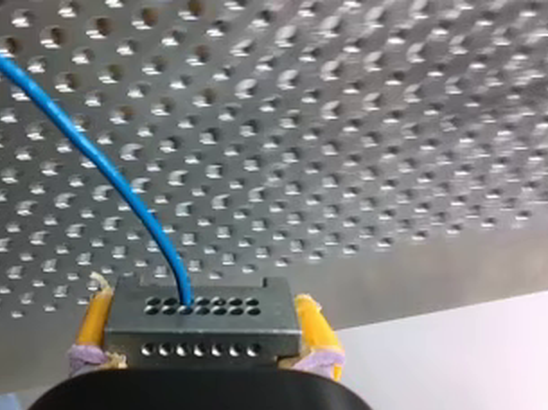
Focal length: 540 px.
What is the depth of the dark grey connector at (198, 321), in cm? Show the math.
Actual size ≈ 4.0 cm
Edge pixels: (106, 321), (297, 321)
Size in the image = 297 - 106 = 191 px
Distance from the camera = focal length · actual size / size in the image = 540 · 4.0 / 191 = 11.3 cm
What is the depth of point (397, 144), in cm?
28.0
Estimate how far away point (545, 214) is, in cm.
31.6
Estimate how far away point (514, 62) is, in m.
0.26
